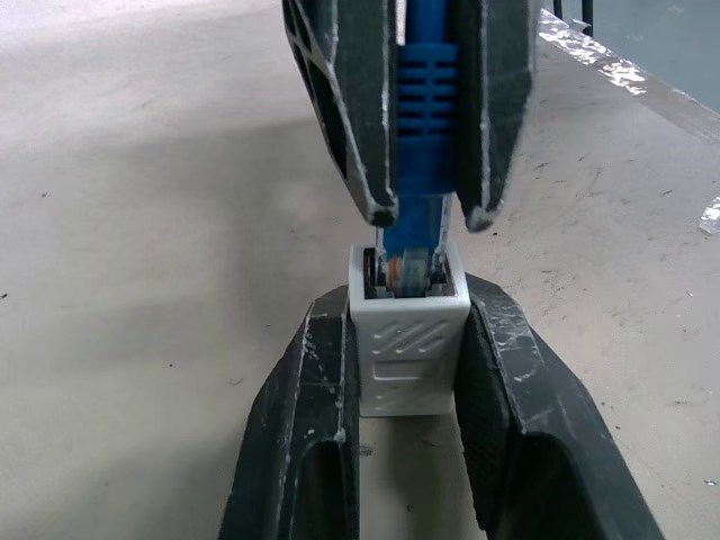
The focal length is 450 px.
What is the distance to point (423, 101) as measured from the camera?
0.202 ft

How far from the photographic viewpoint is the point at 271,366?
0.329ft

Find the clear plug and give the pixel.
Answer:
[410, 270]

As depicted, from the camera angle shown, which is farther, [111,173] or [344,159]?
[111,173]

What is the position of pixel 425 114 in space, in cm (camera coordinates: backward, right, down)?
(-6.2, 0.9, -2.2)

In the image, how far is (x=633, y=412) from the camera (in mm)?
89

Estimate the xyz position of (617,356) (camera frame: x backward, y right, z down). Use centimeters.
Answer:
(-9.7, 5.7, 1.9)

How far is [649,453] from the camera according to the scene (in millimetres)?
84

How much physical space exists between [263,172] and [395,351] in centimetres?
9.1

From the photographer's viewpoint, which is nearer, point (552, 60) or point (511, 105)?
point (511, 105)

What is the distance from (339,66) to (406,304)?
4.0 centimetres

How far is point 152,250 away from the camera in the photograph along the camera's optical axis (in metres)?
0.127

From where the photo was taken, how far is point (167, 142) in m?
0.165

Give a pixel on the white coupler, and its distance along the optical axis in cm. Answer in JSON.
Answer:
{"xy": [407, 350], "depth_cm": 8.2}

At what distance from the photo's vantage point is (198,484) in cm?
8.5

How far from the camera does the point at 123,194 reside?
146 mm

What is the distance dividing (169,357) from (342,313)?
0.165ft

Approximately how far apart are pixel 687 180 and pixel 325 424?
14.1cm

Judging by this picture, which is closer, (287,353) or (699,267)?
(287,353)
